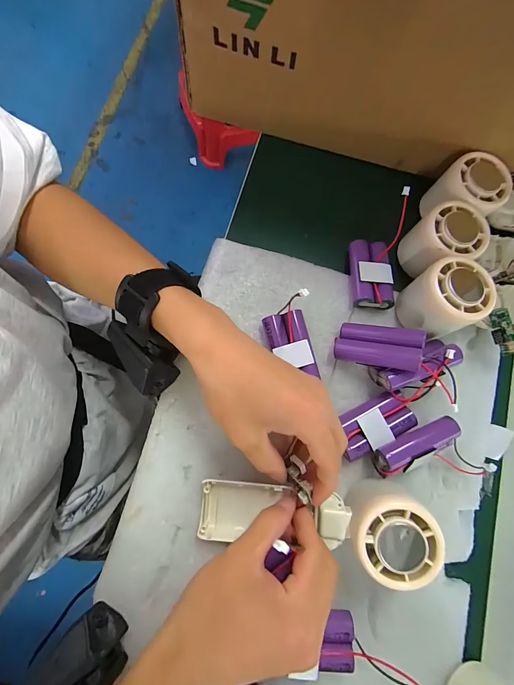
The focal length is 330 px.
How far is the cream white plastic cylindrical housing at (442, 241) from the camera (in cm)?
29.7
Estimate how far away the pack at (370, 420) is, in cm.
27.0
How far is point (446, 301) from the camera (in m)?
0.253
